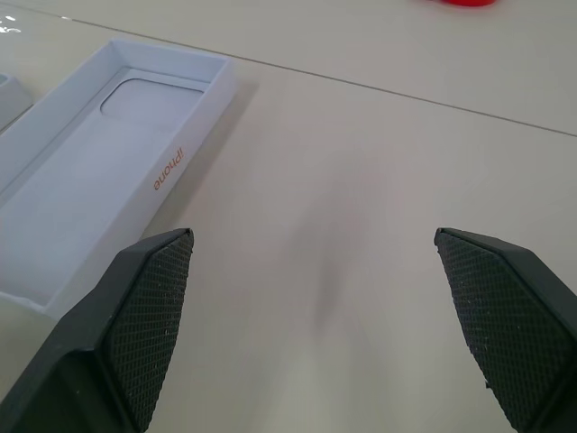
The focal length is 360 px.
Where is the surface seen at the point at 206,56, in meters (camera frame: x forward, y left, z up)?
(0.244, 0.054, 0.110)

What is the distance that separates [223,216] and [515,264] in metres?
0.151

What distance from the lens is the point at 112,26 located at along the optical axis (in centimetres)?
33.6

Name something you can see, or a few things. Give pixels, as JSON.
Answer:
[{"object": "lid", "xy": [99, 172]}]

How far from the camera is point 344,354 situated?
153mm

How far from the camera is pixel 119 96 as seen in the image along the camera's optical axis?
0.273 m

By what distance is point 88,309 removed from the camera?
61 millimetres

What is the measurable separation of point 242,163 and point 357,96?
3.88 inches

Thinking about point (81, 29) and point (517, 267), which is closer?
point (517, 267)

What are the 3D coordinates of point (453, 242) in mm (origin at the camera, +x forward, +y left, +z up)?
(92, -44, -7)

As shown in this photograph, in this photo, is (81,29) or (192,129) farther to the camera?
(81,29)

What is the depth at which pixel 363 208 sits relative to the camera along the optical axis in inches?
7.69

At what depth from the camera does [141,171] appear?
0.727 ft

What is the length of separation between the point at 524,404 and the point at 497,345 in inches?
0.46

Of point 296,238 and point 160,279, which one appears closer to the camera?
point 160,279

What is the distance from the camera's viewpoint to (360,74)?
0.266 metres

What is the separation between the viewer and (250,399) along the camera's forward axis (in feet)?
0.471

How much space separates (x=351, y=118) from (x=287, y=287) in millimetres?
127
